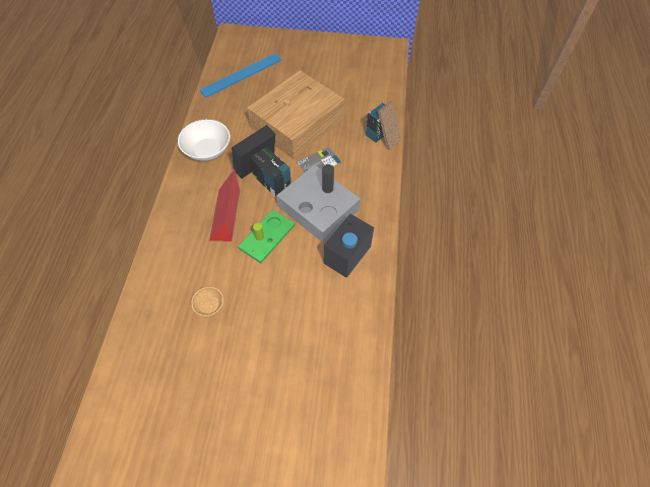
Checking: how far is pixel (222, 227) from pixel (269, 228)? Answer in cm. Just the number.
10

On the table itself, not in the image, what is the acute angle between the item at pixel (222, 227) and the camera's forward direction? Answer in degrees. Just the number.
2

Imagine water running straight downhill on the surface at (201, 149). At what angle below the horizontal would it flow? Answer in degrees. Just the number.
0

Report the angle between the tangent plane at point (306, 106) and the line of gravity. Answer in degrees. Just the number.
90

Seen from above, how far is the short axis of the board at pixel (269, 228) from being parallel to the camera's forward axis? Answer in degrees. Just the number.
54

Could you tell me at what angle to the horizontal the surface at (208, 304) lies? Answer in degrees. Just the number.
0

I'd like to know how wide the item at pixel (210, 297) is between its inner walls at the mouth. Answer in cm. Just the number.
5

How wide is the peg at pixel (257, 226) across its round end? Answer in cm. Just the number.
2

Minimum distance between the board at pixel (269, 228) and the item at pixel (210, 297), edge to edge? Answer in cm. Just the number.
10

